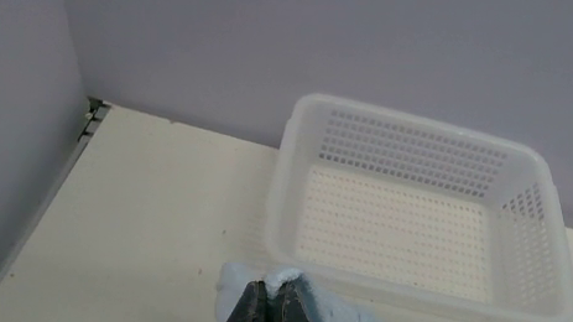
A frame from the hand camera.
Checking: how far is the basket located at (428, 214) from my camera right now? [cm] That's 68 centimetres.
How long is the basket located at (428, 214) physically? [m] About 0.35 metres.
